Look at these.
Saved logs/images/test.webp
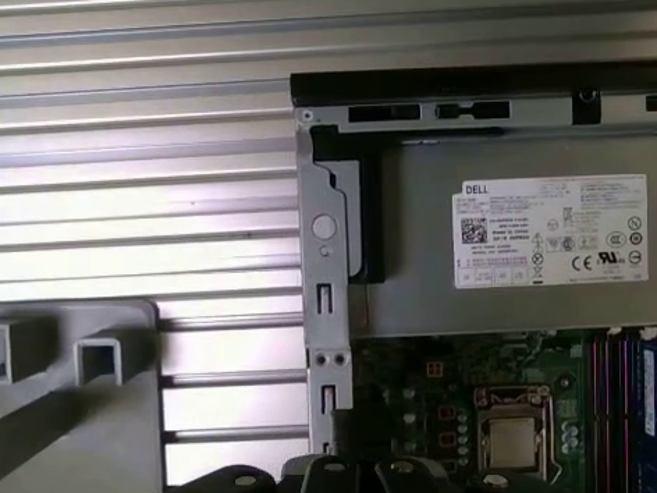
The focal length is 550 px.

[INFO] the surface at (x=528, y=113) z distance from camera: 0.211 m.
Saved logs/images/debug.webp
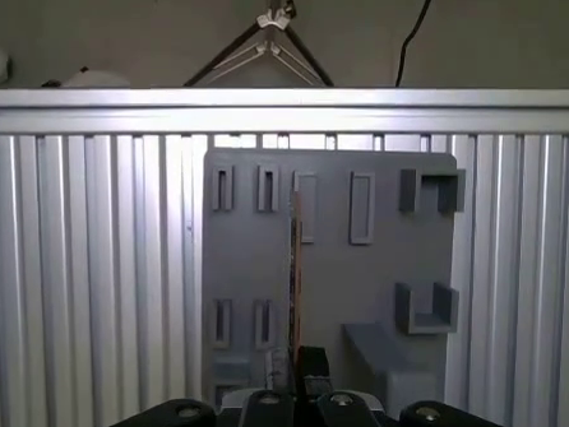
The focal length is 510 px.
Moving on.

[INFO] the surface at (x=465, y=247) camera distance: 0.434 m.
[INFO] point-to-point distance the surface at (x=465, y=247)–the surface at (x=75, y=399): 0.356 m.
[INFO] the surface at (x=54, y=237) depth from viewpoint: 0.404 m.
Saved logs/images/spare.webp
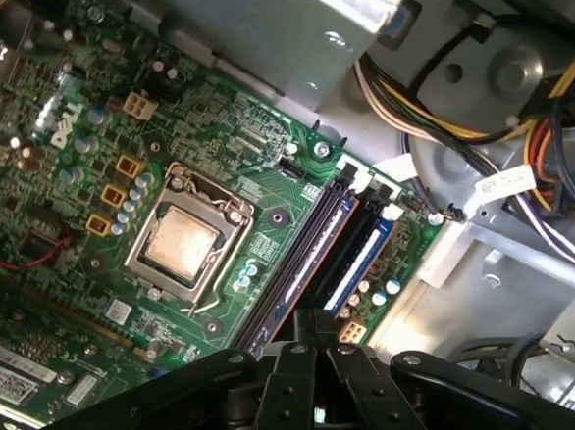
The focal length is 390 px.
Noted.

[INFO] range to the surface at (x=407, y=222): 0.213 m.
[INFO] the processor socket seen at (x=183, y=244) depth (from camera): 0.209 m.
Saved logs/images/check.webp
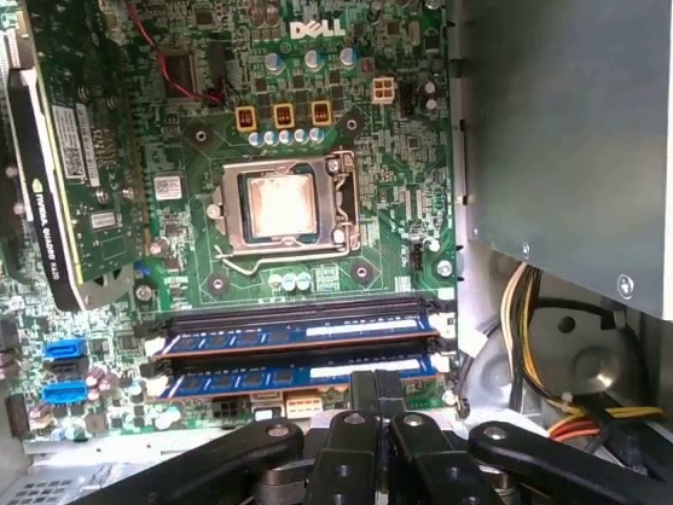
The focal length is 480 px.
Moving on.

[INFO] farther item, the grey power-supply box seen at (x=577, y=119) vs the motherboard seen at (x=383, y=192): The motherboard.
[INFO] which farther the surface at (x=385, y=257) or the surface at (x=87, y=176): The surface at (x=385, y=257).
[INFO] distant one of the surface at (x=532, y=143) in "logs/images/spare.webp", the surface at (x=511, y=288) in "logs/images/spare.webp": The surface at (x=511, y=288) in "logs/images/spare.webp".
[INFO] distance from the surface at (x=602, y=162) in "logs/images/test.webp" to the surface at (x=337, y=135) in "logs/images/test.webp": 0.106 m.
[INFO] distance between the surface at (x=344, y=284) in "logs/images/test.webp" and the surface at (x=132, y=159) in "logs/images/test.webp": 0.231 m.
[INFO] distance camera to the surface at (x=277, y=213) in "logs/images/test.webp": 0.373 m.
